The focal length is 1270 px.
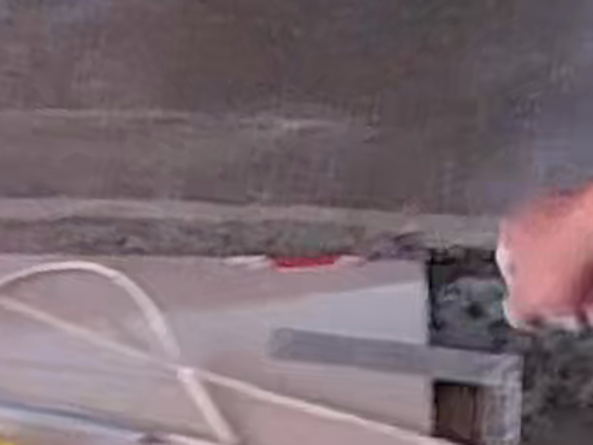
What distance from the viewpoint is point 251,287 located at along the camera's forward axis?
5.124ft

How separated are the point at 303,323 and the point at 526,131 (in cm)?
38.9

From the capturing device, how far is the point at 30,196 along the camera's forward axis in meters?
1.446

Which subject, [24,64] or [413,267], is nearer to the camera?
[24,64]

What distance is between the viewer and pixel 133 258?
5.106ft

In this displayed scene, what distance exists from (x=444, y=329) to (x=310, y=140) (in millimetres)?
347

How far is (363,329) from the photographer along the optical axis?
154.9 centimetres

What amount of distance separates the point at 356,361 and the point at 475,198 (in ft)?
0.816

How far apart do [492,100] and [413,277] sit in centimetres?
36.8

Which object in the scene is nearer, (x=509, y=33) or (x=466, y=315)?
(x=509, y=33)

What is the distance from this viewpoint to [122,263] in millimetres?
1552

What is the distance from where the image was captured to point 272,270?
5.142ft

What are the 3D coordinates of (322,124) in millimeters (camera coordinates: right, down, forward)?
(26, -101, 1308)

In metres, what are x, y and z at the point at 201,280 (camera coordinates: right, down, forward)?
(-0.116, 0.071, 1.557)

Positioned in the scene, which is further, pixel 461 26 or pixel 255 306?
pixel 255 306

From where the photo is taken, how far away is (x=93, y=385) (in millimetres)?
1480

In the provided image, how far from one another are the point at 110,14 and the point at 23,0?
0.078 metres

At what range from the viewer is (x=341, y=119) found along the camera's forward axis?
129.9cm

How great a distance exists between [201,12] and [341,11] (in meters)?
0.123

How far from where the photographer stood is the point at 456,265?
5.184 ft

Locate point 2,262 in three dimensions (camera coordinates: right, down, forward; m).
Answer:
(-0.363, 0.049, 1.561)
